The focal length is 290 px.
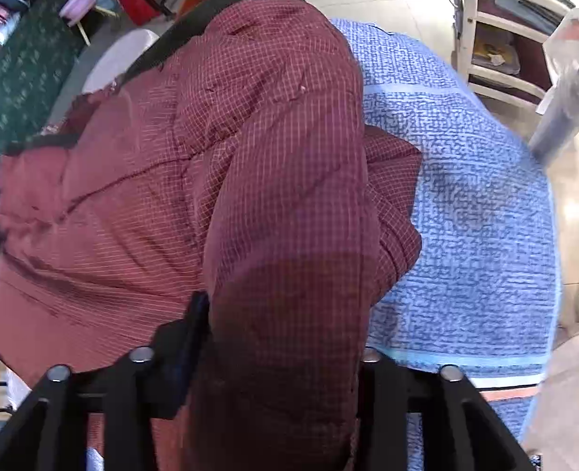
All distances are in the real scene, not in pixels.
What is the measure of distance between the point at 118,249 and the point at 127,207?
21mm

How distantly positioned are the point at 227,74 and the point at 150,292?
0.337 ft

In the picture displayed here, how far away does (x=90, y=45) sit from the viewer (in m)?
1.657

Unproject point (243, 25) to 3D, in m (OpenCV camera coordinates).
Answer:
(-0.017, -0.092, 0.101)

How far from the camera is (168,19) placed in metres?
1.202

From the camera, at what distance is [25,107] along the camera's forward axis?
1355 mm

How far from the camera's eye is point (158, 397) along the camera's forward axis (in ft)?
0.201

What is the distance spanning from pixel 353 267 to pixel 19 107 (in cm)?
258.1

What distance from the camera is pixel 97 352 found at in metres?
0.133

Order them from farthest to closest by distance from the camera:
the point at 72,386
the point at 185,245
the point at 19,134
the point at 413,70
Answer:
the point at 19,134 > the point at 413,70 > the point at 185,245 > the point at 72,386

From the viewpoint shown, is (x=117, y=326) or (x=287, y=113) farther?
(x=117, y=326)

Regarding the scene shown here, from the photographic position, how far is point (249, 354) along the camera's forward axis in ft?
0.244

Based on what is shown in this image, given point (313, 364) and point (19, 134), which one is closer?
point (313, 364)

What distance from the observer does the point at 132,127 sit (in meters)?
0.120

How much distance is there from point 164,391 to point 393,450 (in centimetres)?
5.7

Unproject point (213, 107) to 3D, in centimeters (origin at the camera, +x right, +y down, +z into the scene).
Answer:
(-2.7, -4.7, 9.6)

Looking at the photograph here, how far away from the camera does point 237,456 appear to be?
0.071 m

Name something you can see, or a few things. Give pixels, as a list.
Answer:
- blue blanket [468, 221]
